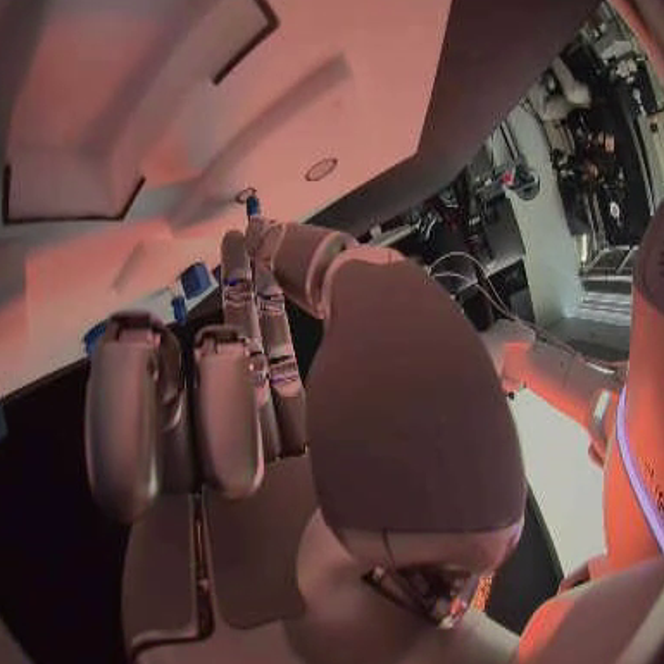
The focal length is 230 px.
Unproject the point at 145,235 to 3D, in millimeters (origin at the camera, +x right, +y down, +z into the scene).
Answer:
(-99, -40, 95)

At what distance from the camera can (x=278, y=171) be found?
0.374 ft

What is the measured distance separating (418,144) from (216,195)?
7.19 inches

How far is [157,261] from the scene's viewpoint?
12.5 centimetres

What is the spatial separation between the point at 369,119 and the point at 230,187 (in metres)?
0.09

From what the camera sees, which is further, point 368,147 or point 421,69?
point 368,147

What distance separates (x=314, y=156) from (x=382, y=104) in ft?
0.15

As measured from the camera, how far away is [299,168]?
0.401 feet

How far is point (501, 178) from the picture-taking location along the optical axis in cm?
111.3

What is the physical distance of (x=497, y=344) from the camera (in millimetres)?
411

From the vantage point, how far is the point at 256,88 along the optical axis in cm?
6.1

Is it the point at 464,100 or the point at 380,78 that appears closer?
the point at 380,78

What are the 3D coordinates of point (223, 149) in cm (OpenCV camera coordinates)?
(-4.5, -6.2, 7.9)

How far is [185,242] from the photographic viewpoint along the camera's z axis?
125 millimetres

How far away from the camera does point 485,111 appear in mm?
160

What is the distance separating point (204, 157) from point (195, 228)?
0.05m

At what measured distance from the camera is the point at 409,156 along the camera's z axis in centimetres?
20.3

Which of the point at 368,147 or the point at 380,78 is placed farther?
the point at 368,147

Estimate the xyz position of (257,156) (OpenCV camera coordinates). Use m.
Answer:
(-0.033, -0.064, 0.090)

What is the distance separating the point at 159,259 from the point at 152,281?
0.108 ft

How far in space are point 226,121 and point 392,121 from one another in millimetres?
111
